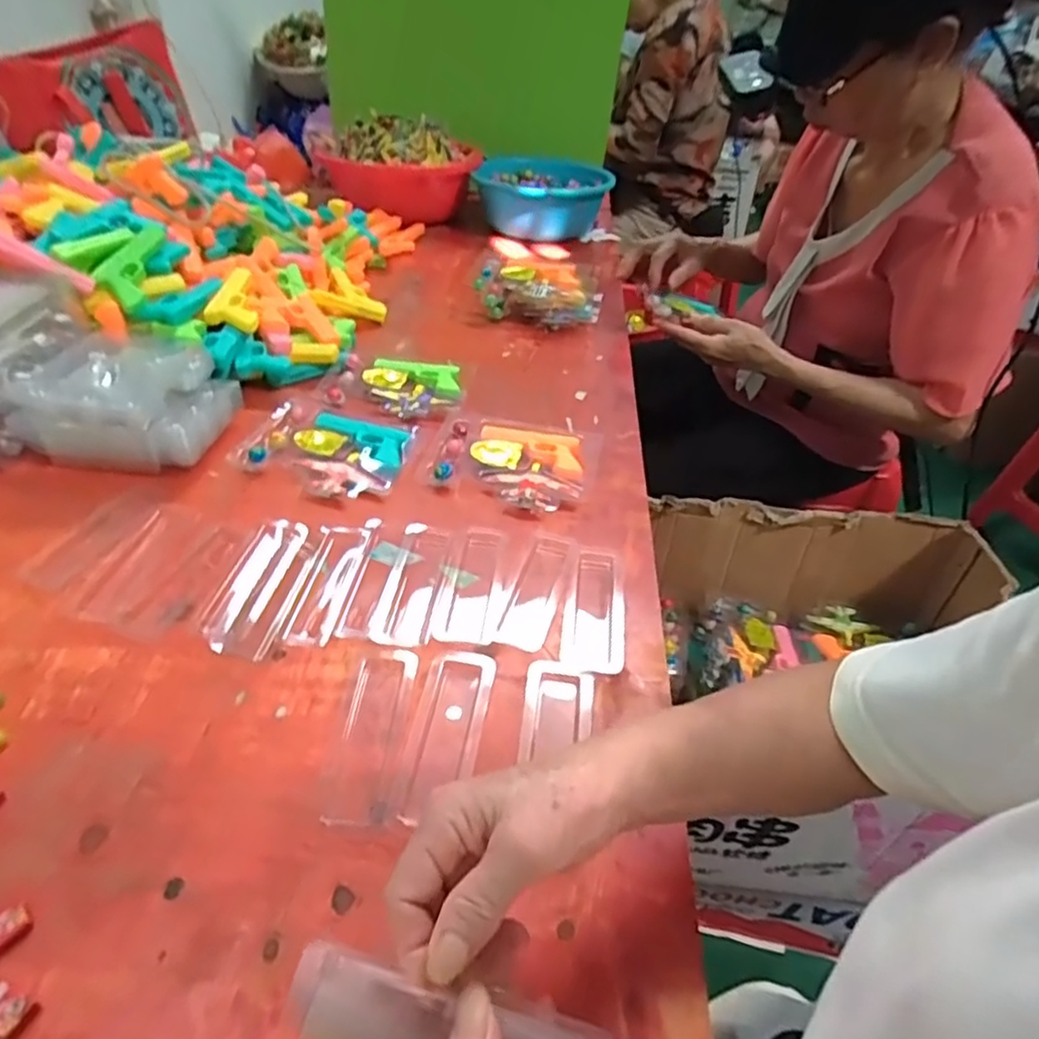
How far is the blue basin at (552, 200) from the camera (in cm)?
136.0
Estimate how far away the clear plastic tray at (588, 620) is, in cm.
56.0
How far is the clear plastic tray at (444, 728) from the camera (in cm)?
45.9
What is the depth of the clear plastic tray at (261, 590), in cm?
55.2
